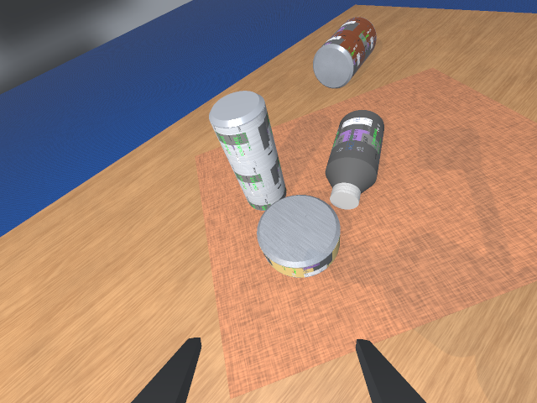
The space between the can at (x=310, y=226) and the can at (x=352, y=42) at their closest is 258 mm.
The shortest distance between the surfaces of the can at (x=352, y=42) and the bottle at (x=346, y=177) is 136 mm.
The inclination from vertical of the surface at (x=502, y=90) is 90°.
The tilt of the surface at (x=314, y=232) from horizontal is 0°.
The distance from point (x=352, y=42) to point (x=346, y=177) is 273 mm.
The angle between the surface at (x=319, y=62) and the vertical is 1°.
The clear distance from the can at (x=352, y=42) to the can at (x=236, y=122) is 228 mm.
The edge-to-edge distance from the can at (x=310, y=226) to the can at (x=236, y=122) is 12 mm.
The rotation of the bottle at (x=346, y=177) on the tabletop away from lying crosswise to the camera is 69°.
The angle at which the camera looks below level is 51°.
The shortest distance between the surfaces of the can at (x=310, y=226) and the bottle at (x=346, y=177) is 8 mm.
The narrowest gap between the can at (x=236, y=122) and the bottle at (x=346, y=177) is 50 mm.
